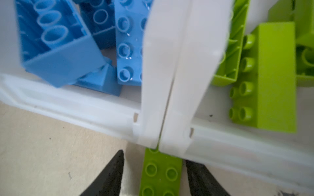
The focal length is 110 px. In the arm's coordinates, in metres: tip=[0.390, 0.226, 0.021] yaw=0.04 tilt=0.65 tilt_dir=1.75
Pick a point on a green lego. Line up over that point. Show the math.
Green lego: at (161, 171)
Where the gripper would land: (154, 159)
Offset right in the image: about 0.007 m
Offset up in the image: about -0.007 m
Image right, in the arm's axes = (cos(yaw), sin(yaw)) = (cos(0.04), sin(0.04)) = (0.999, 0.040)
Image up, in the arm's axes = (-sin(yaw), cos(yaw)) = (-0.040, 0.999)
Move = offset right * image right + offset up * image up = 0.007 * (0.999, 0.040) + (-0.007) * (-0.040, 0.999) = (0.007, -0.007) m
Goal = tip + move = (0.390, 0.226) + (0.007, -0.007) = (0.397, 0.219) m
Distance to move = sqrt(0.007^2 + (-0.007)^2) = 0.010 m
Lined up already (within 0.02 m)? 0.010 < 0.02, so yes
